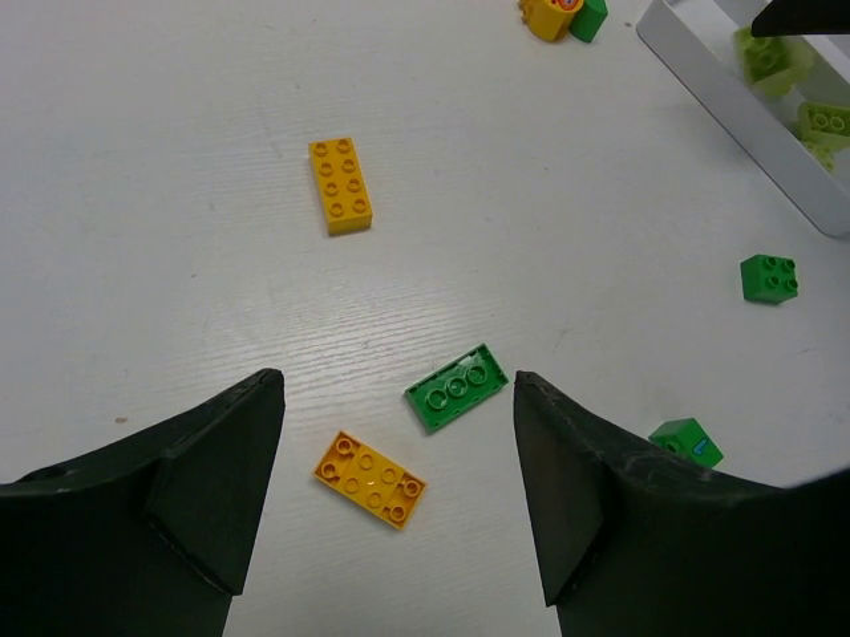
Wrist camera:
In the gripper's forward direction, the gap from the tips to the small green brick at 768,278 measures 0.199 metres.
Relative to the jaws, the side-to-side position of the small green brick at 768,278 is 0.276 metres to the right.
